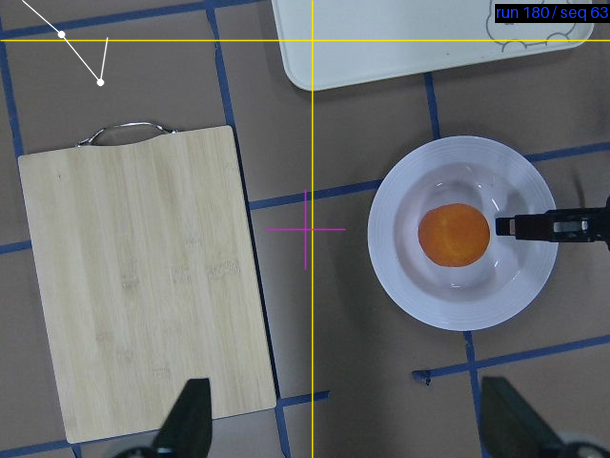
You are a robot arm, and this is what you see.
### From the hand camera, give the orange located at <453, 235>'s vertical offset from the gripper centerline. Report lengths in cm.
1.8 up

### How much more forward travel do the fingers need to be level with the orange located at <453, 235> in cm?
30.9

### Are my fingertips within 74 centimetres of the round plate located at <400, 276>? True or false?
true

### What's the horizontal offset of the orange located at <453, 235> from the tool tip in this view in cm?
13.9 right

